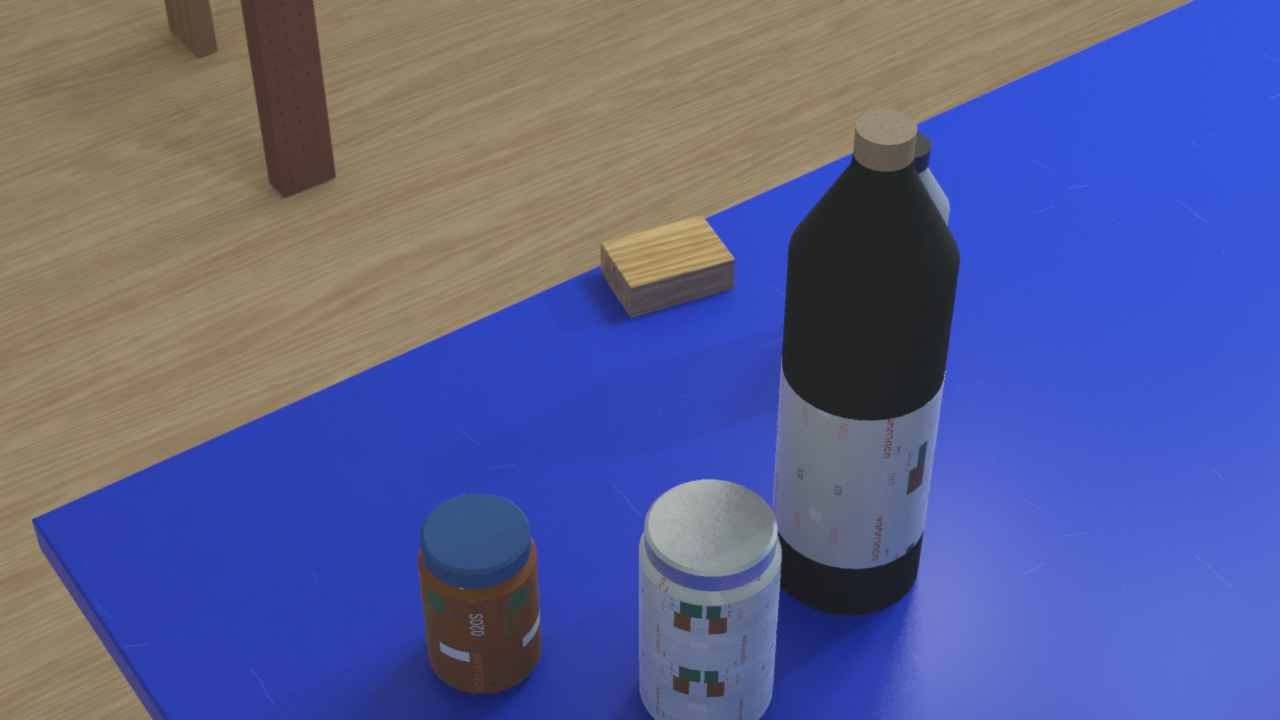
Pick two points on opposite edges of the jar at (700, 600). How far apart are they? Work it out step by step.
Physical size ≈ 7.2 cm
Opposite edges: (639, 600), (778, 600)
Size in the image = 778 − 639 = 139 px
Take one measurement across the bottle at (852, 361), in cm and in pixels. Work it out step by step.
Physical size ≈ 8.5 cm
Opposite edges: (782, 357), (945, 367)
Size in the image = √((945 − 782)² + (367 − 357)²) = 163 px
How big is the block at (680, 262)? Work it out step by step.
Physical size ≈ 8.4 cm
Opposite edges: (608, 282), (727, 249)
Size in the image = √((727 − 608)² + (282 − 249)²) = 123 px
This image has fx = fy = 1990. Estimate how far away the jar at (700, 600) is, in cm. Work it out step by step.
Depth = focal length × physical size / size in the image = 1990 × 7.2 / 139 = 103.1 cm
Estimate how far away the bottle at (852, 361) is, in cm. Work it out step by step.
Depth = focal length × physical size / size in the image = 1990 × 8.5 / 163 = 103.8 cm
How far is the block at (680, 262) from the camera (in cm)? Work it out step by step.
Depth = focal length × physical size / size in the image = 1990 × 8.4 / 123 = 135.9 cm
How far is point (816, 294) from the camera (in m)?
1.001
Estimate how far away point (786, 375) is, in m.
1.063
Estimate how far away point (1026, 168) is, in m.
1.465
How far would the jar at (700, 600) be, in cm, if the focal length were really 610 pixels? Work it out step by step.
Depth = focal length × physical size / size in the image = 610 × 7.2 / 139 = 31.6 cm
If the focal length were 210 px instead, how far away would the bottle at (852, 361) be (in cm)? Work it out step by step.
Depth = focal length × physical size / size in the image = 210 × 8.5 / 163 = 11.0 cm
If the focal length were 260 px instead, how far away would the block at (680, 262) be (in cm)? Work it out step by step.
Depth = focal length × physical size / size in the image = 260 × 8.4 / 123 = 17.8 cm
